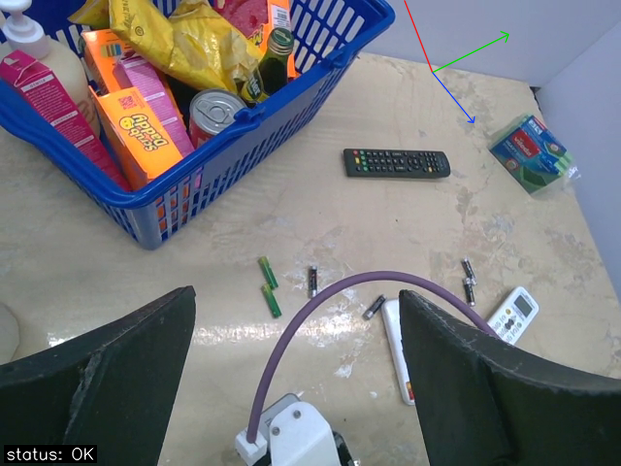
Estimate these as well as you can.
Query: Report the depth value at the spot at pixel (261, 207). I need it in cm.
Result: Somewhere near 52.3 cm.
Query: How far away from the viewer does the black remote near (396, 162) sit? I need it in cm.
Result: It's about 60.6 cm away.
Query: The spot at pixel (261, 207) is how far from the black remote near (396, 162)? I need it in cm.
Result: About 23.4 cm, straight-line.
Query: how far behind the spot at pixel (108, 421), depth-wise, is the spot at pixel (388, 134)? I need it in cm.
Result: Around 56.8 cm deeper.
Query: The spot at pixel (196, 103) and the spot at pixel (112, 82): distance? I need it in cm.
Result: Roughly 10.2 cm in a straight line.
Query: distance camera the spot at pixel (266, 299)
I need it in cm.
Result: 47.6 cm.
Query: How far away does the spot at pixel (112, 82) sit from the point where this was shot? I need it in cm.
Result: Close to 43.2 cm.
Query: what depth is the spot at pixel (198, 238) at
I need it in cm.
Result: It's about 47.8 cm away.
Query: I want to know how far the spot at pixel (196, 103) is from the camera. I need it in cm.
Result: Estimated at 43.1 cm.
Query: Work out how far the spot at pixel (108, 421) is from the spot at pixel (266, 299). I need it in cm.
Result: It comes to 39.2 cm.
